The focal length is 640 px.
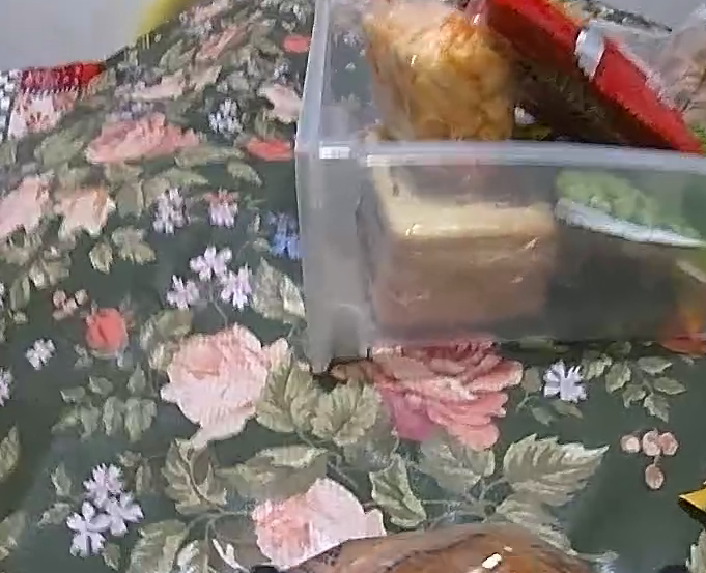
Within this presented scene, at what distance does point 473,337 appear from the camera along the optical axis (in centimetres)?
20.0

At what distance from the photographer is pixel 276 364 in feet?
0.67

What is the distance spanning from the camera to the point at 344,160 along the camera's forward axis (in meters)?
0.15

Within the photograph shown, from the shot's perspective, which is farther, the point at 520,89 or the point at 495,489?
the point at 520,89

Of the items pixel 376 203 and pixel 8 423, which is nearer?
pixel 376 203

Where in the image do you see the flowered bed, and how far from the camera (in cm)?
(57, 365), 20.1 cm

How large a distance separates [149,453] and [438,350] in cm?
9.5

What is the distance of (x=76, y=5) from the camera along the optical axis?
1.33 meters

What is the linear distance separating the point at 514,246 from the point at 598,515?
0.08m

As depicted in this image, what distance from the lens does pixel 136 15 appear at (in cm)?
138.5

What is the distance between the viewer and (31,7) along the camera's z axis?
51.24 inches

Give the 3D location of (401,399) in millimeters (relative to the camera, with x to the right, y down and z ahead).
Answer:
(14, 33, 186)

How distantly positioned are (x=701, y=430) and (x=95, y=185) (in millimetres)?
268

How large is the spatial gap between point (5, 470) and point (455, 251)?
0.488 ft

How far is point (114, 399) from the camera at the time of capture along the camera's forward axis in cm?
18.9

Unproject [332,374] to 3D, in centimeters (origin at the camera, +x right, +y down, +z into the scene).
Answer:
(-0.7, 2.7, 19.6)

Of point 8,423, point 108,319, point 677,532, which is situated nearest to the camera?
point 677,532

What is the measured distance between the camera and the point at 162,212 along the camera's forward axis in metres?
0.26
